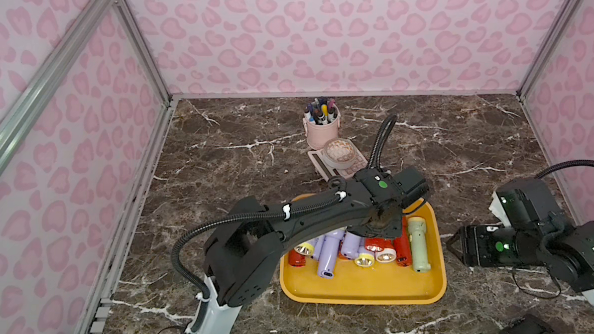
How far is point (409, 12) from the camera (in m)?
1.045
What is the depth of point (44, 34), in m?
0.762
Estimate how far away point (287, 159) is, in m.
1.075
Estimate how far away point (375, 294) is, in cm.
85.4
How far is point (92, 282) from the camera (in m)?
0.905
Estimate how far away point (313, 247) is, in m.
0.847
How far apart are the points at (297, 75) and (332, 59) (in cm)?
12.8
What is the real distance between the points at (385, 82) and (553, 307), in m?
0.744
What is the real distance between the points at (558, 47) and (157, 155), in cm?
120.6
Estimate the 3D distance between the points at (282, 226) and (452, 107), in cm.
86.0
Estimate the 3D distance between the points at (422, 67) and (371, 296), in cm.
69.6
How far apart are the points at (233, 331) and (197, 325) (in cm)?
23.0
